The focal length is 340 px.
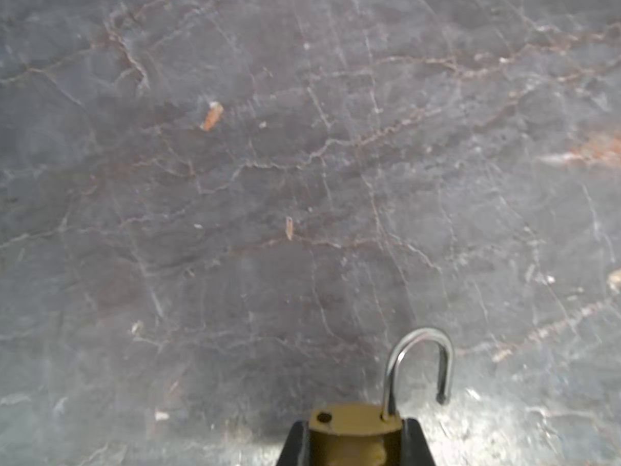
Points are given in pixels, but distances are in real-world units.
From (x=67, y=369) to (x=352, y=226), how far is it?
10.0 centimetres

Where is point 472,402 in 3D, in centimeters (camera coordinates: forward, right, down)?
(10.9, 5.5, 5.4)

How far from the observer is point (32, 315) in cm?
11.7

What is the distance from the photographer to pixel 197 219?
11.2cm

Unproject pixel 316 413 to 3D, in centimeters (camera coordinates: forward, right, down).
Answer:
(9.4, 0.2, 4.7)

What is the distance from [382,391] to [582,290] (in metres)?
0.07

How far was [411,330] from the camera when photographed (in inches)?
4.30

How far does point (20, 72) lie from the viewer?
11.4 cm

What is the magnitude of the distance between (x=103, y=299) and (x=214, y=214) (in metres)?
0.04

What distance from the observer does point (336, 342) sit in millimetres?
111

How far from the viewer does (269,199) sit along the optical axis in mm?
111

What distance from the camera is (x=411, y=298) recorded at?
0.357 feet

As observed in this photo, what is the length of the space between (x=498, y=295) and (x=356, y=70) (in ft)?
0.27

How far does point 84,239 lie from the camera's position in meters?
0.12

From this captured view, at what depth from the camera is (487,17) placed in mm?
105

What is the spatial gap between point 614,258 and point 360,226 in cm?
8.7

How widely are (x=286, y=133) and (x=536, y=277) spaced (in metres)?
0.09

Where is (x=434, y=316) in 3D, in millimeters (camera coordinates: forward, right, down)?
(109, 41, 26)
